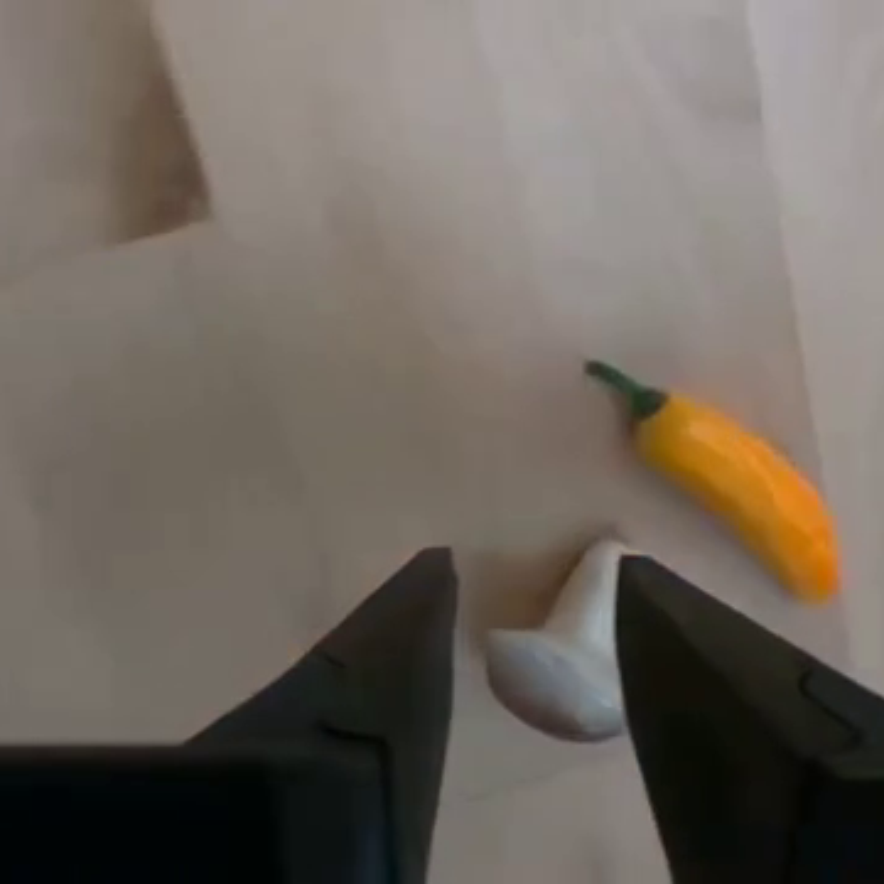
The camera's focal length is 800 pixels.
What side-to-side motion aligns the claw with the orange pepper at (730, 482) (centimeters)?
3.5 to the right
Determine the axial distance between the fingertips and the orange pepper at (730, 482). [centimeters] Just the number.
3.3
